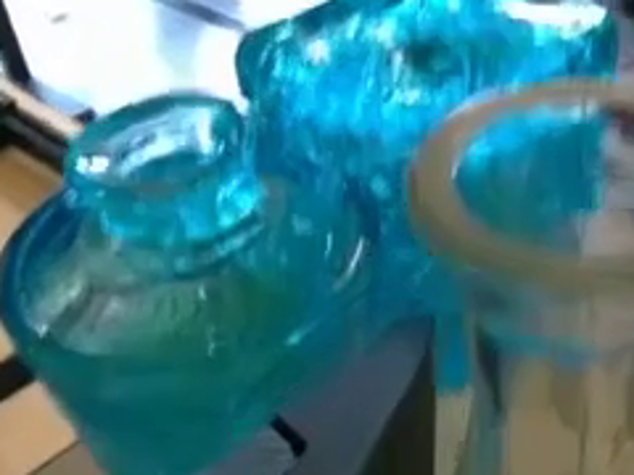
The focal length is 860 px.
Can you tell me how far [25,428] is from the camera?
447 millimetres

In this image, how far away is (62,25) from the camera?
3153 mm

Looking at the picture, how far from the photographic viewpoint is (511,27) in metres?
0.177

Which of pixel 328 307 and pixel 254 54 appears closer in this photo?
pixel 328 307

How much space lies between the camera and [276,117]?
184mm

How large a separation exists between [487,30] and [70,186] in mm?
86

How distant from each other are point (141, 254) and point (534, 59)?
88mm

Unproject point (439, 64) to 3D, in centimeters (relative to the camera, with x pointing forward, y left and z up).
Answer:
(17.3, -2.6, 3.6)

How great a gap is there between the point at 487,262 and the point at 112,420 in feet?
0.310

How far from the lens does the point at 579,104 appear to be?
0.093 metres

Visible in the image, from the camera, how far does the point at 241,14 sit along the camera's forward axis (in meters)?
3.055

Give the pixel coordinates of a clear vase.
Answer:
(574, 294)

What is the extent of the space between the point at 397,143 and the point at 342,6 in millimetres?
33

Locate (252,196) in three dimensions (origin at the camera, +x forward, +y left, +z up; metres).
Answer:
(0.159, 0.011, 0.008)

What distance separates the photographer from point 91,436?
0.540ft

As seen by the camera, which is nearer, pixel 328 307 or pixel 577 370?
pixel 577 370

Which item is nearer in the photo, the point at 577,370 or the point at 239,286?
the point at 577,370

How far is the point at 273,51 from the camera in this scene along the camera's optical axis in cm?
18.7
